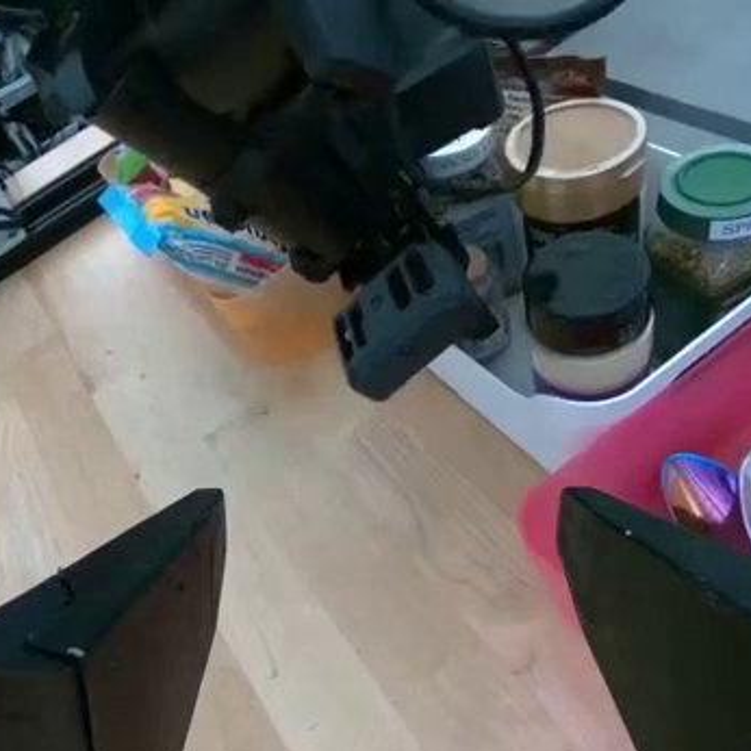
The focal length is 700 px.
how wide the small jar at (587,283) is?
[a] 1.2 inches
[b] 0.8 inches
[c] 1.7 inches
c
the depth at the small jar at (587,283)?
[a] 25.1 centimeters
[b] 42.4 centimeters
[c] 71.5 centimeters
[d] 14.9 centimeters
a
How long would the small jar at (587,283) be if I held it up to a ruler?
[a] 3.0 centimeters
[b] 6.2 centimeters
b
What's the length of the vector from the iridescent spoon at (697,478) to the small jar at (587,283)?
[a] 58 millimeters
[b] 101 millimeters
b
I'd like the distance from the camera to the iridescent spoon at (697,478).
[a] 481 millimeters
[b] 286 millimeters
b
